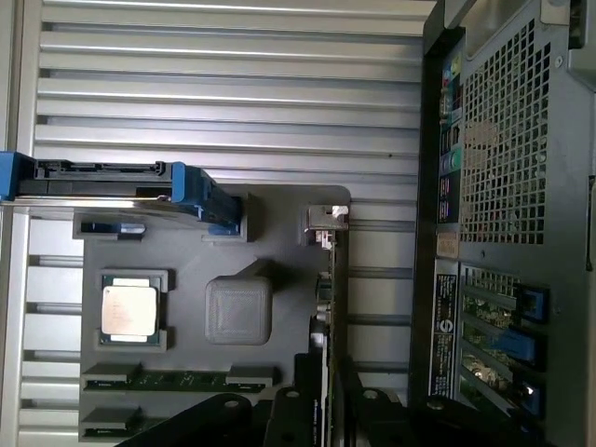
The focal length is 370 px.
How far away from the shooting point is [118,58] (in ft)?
1.022

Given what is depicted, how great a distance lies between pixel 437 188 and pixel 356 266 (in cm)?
8.9

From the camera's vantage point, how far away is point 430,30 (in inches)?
10.87

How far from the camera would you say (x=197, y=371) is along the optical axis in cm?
29.3

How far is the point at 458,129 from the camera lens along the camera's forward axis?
0.255 metres

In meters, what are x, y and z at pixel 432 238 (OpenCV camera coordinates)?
(0.106, 0.009, 0.287)

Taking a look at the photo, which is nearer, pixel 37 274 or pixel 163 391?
pixel 163 391

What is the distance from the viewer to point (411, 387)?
0.290 meters

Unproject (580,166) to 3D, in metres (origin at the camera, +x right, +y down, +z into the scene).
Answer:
(0.117, -0.025, 0.149)

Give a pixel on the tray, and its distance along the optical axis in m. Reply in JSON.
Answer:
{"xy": [280, 242], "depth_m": 0.298}

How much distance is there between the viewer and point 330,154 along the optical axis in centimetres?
30.6

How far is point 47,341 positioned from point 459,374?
0.331m

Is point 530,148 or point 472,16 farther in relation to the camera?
point 472,16

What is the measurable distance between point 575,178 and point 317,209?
0.363 feet

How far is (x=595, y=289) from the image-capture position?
0.464 ft

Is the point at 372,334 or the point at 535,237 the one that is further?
the point at 372,334

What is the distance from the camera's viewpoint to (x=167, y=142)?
30.8 centimetres

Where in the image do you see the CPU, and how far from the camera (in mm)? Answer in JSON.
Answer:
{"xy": [130, 309], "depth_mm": 279}

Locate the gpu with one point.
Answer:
(326,306)

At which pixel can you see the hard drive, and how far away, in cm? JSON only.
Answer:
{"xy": [103, 182], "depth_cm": 15.0}

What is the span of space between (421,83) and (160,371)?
0.319 metres
